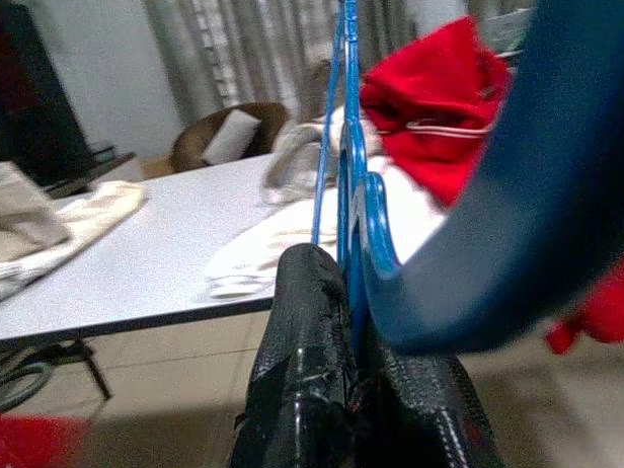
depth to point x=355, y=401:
6.3 centimetres
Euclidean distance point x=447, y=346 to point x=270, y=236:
39.0 centimetres
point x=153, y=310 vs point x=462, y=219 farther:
point x=153, y=310
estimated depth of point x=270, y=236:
45.0 centimetres
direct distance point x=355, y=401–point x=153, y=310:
43.7 centimetres
